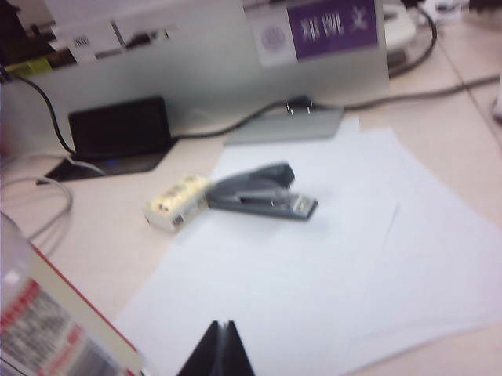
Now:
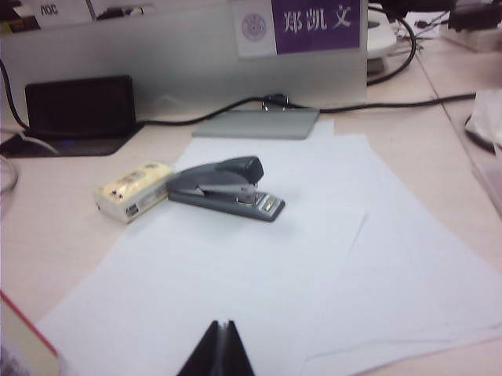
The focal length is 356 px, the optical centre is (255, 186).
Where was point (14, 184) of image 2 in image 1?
[69, 206]
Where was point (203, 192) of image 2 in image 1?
[240, 199]
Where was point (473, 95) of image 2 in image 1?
[498, 77]
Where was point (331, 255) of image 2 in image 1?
[366, 248]
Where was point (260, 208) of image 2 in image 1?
[294, 209]
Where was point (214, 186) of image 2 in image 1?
[250, 192]
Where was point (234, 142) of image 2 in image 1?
[264, 148]
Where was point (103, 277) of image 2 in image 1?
[159, 283]
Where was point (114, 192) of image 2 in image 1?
[161, 206]
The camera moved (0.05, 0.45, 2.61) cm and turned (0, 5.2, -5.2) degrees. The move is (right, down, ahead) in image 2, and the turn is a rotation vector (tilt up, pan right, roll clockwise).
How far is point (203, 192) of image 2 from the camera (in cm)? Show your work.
Match in image 1: (240, 199)
Lens distortion: small
Without the rotation = (240, 199) rotated by (0, -5.2, 5.2) degrees = (206, 196)
Shift in y = 196 - 192 = 4 px, too small to triangulate
Depth ≈ 38.6 cm
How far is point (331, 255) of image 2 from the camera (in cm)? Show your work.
Match in image 1: (366, 248)
Lens distortion: small
Without the rotation = (366, 248) rotated by (0, -5.2, 5.2) degrees = (326, 255)
Shift in x = 326 - 331 = -5 px, too small to triangulate
Depth ≈ 30.2 cm
